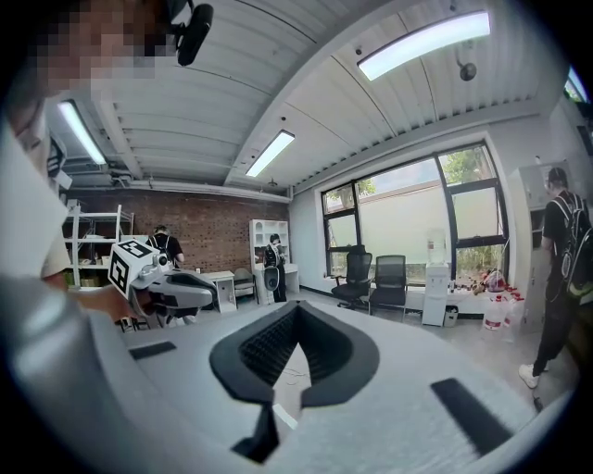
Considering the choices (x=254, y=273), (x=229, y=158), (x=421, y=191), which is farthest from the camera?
(x=254, y=273)

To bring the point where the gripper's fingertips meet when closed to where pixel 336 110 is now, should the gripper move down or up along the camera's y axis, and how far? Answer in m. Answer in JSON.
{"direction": "up", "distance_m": 1.636}

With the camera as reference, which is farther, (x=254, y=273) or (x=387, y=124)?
(x=254, y=273)

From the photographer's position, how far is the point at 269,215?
3919 mm

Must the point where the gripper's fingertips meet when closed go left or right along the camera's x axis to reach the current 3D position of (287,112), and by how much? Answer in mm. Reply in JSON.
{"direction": "left", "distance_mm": 126}

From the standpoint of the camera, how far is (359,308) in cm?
223.3

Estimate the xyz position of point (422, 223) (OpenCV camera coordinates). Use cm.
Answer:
(211.9, -17.1, 192.8)

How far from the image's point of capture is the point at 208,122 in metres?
1.38

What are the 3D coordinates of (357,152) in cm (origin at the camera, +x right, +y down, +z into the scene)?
(113.5, -156.6, 235.1)

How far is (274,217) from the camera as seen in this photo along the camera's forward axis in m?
4.03

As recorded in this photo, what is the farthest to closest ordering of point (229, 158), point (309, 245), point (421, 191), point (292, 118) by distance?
point (309, 245), point (229, 158), point (421, 191), point (292, 118)

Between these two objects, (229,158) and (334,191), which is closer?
(229,158)

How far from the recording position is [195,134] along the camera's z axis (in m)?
1.52

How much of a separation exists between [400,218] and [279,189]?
328.4cm

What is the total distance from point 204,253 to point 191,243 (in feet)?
1.20

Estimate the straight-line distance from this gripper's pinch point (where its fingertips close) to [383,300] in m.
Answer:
2.08

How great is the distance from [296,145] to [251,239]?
2301mm

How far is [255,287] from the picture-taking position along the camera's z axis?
303.8 cm

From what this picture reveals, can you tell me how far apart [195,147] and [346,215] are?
3293 millimetres

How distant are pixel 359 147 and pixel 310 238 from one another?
2.36 meters

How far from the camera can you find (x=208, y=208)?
2.93 metres

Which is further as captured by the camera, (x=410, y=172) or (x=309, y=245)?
(x=309, y=245)

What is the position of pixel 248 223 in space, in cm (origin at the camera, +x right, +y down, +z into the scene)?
(-128.7, -26.0, 351.9)

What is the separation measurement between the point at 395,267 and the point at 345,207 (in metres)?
1.75

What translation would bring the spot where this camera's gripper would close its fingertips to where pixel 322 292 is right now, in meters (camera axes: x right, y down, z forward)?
(0.616, 1.391, 3.153)

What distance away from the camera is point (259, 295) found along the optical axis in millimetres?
2931

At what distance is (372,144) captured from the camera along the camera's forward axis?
2.09m
